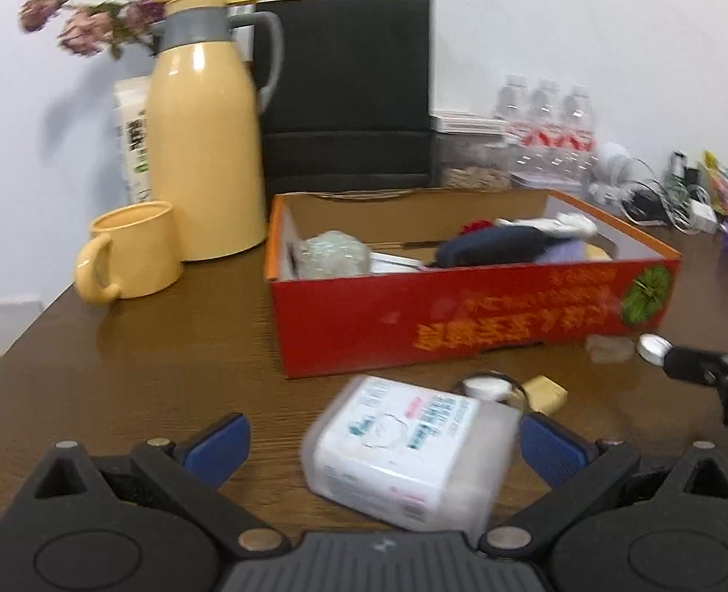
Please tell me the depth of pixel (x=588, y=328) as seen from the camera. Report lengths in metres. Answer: 0.294 metres.
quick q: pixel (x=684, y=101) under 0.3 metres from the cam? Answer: no
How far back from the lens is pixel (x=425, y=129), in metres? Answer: Maybe 0.556 metres.
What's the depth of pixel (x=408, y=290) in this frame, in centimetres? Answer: Roughly 25.0 centimetres from the viewpoint.
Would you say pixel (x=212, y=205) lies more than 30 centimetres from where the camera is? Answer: yes
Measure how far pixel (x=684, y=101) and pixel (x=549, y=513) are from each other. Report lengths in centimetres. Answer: The distance is about 97.6 centimetres.
